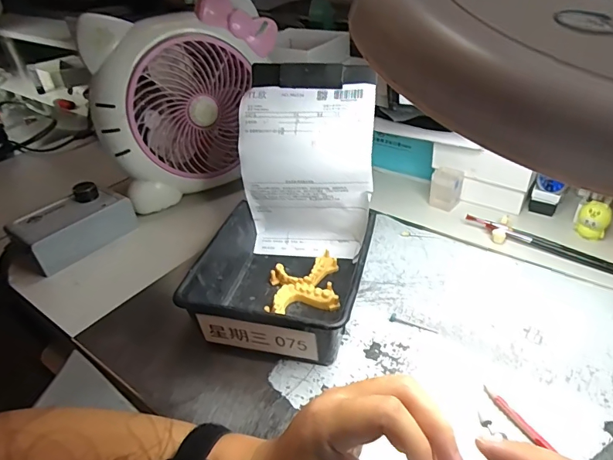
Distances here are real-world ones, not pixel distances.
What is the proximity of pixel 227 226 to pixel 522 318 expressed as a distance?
1.057 ft

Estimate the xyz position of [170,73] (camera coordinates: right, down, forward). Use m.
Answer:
(-0.187, -0.217, 0.605)

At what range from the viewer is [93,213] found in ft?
1.864

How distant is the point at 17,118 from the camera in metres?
1.087

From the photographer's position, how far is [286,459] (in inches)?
9.75

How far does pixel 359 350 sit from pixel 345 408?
17.7 cm

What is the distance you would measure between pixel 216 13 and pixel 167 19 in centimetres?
6.5

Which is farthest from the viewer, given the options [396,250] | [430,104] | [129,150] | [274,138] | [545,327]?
[129,150]

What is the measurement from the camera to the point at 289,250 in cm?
53.4

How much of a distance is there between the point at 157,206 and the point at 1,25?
3.555ft

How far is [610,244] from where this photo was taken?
1.669ft

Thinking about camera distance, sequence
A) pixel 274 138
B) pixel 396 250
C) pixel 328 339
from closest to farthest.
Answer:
1. pixel 328 339
2. pixel 274 138
3. pixel 396 250

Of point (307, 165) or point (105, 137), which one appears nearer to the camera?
point (307, 165)

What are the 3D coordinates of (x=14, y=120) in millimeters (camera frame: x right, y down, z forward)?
(-709, -266, 1076)

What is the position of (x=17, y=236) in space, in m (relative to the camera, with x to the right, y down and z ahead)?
(-0.335, 0.007, 0.512)

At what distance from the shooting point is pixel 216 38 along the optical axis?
580 millimetres

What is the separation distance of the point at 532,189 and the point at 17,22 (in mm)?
1525

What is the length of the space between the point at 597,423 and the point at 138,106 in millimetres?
593

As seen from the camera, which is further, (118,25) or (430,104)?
(118,25)

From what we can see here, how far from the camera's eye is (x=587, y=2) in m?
0.247

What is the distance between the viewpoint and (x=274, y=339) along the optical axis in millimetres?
389

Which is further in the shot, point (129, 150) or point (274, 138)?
point (129, 150)

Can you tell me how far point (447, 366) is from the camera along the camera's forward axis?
0.385 m
